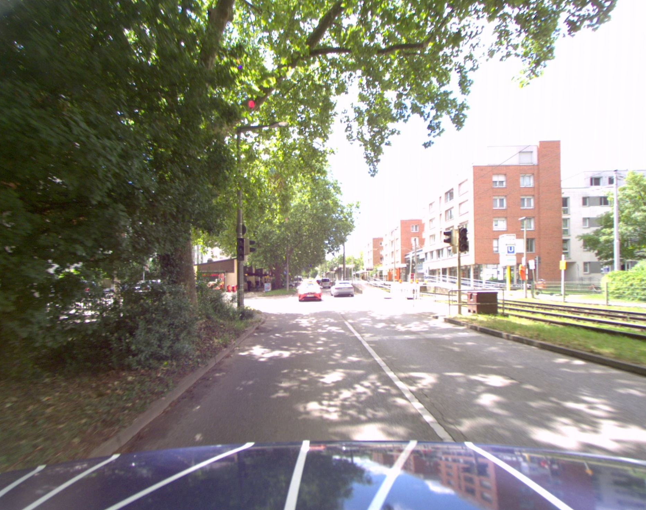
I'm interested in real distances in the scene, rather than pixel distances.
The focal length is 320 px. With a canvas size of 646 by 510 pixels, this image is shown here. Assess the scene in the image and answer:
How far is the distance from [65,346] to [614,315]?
17.9 metres

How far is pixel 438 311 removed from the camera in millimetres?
13400

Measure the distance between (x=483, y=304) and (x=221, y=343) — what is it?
9.03 m

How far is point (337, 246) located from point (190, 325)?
34.5 meters

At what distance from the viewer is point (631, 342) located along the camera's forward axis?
25.8ft

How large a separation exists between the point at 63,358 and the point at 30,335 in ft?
5.80

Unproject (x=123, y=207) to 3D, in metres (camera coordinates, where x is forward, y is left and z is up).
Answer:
(4.66, 3.00, 0.70)

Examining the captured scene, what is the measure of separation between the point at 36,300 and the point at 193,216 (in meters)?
2.13

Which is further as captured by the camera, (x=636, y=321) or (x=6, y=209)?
(x=636, y=321)

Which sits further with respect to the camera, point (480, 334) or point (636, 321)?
point (636, 321)

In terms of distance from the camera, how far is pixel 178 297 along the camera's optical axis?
5.74 meters

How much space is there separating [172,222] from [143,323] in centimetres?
187

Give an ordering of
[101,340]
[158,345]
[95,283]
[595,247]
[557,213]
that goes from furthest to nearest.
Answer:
[557,213] → [595,247] → [101,340] → [158,345] → [95,283]

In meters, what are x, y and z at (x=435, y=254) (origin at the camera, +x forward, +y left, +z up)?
(55.18, -18.81, -0.04)

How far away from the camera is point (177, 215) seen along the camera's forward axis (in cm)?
470

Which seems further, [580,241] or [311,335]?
[580,241]

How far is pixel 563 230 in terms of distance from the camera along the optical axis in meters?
42.1

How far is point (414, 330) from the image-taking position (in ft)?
30.7

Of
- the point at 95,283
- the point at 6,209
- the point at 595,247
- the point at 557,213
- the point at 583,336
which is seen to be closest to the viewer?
the point at 6,209

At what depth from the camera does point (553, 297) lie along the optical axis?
61.2 ft

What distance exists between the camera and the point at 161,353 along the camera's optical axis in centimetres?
511

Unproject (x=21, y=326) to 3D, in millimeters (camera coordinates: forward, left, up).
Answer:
(3321, 3395, -804)

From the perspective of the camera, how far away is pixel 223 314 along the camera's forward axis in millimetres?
9238
